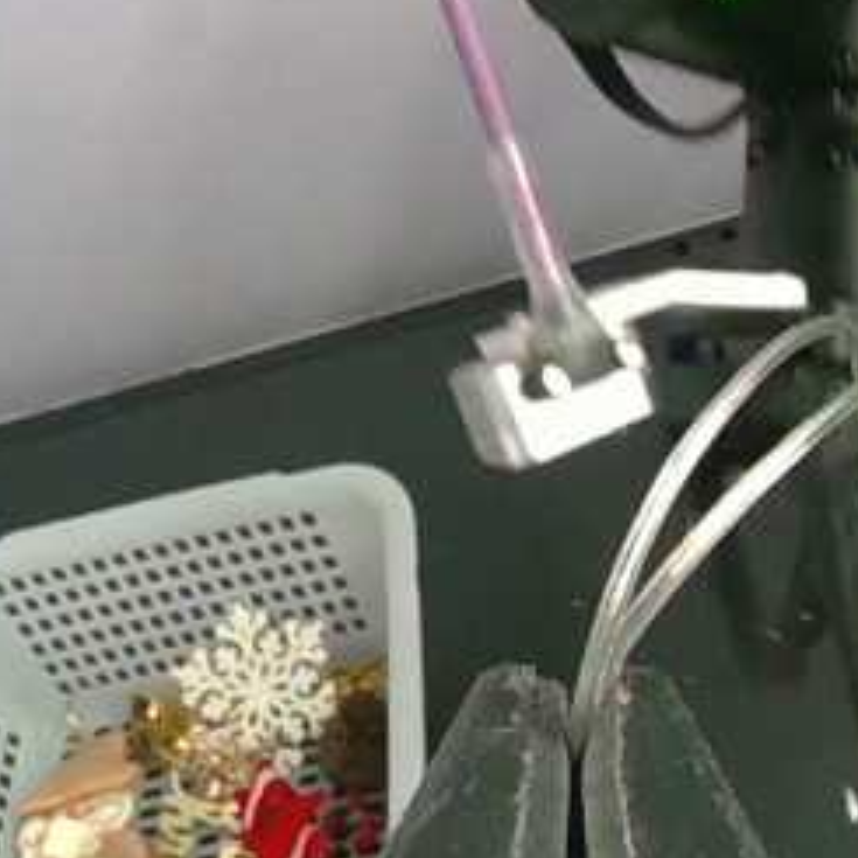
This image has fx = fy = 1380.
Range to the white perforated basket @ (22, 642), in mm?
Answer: 663 mm
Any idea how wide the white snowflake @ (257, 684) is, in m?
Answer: 0.067 m
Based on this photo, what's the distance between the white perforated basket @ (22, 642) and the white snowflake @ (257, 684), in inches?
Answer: 4.7 in
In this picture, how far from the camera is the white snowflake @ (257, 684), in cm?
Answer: 64.6 cm
